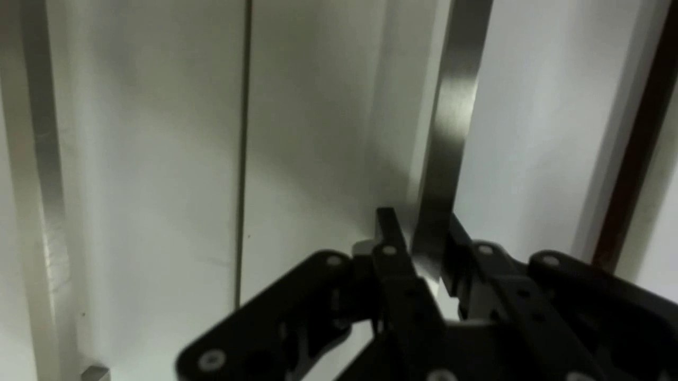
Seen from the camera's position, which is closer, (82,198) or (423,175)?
(423,175)

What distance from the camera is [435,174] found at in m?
0.133

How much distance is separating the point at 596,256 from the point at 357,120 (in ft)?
0.387

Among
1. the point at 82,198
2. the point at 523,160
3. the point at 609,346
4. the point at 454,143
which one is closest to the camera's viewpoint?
the point at 609,346

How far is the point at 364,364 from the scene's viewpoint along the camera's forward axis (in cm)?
8.4

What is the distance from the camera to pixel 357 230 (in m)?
0.176

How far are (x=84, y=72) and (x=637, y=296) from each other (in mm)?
221

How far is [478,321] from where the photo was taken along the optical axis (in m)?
0.098

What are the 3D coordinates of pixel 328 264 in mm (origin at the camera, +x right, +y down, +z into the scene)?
(-4, 22, 117)

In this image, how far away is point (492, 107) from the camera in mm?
157

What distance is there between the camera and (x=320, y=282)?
0.109 meters

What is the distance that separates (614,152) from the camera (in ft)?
0.511

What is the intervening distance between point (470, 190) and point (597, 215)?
5.3 centimetres

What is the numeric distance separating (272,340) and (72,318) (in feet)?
0.510

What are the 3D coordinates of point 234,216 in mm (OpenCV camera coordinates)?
(-50, 11, 183)

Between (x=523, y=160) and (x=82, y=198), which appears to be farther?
(x=82, y=198)

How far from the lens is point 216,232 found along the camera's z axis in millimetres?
186

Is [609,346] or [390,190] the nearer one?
[609,346]

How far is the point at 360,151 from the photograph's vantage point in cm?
16.7

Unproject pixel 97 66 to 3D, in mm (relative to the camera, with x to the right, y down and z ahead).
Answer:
(-108, -56, 173)

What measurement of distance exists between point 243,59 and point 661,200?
0.553ft

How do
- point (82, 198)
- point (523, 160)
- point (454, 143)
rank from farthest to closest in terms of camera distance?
point (82, 198)
point (523, 160)
point (454, 143)

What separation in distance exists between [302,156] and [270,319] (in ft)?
0.294
